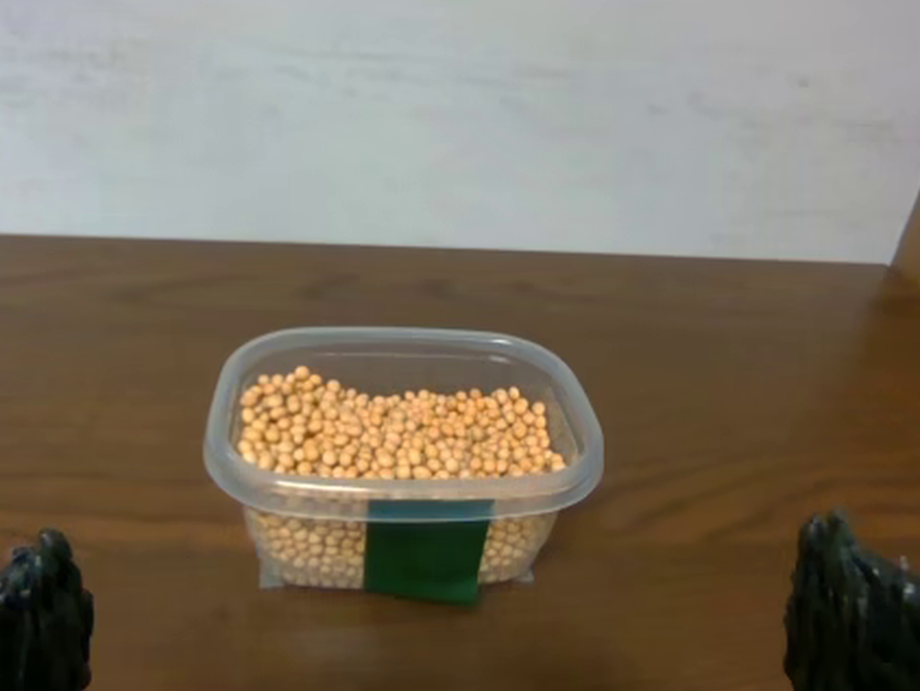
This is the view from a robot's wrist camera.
how much further does the gripper need to advance to be level with the green label
Give it in centimeters. A rough figure will do. Answer in a sentence.
Counting only the direction the gripper points, the green label is ahead of the jaw tips by 15 cm.

